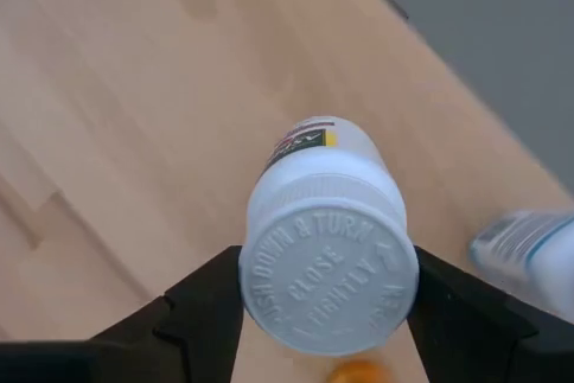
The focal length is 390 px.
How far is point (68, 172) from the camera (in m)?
0.204
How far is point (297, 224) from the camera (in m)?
0.084
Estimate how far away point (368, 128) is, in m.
0.201
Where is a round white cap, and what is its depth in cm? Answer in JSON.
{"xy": [329, 256], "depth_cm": 8.5}
